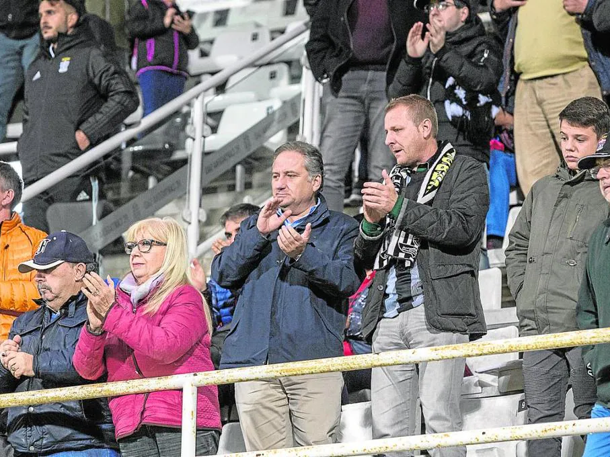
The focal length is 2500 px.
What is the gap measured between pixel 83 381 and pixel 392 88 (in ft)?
16.0

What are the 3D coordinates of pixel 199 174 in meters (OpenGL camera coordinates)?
(-0.67, 0.35, -16.00)

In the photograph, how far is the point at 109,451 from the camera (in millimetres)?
10745

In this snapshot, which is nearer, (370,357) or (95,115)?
(370,357)

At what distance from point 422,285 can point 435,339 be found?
33cm

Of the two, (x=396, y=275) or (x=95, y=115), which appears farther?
(x=95, y=115)

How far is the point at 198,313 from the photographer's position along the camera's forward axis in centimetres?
1088

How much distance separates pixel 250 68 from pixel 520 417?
18.9 ft

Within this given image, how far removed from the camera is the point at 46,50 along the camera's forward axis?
54.3ft

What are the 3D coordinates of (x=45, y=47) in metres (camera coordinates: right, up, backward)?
(-1.72, 1.20, -16.57)

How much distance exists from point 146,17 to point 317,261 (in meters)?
8.95

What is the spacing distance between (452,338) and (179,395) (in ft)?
3.93

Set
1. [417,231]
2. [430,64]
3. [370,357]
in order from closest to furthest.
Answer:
[370,357], [417,231], [430,64]

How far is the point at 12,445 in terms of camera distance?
1075cm

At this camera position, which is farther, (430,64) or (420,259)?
(430,64)

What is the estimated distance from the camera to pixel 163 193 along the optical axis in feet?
52.0

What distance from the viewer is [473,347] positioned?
8.69 m

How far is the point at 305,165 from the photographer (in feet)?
37.2

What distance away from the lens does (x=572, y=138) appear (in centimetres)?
1149

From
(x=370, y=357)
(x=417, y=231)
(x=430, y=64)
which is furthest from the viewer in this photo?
(x=430, y=64)

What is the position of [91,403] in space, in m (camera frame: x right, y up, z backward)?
(-0.92, -0.76, -10.81)

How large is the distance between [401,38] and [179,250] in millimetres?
4818

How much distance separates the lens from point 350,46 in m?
15.9
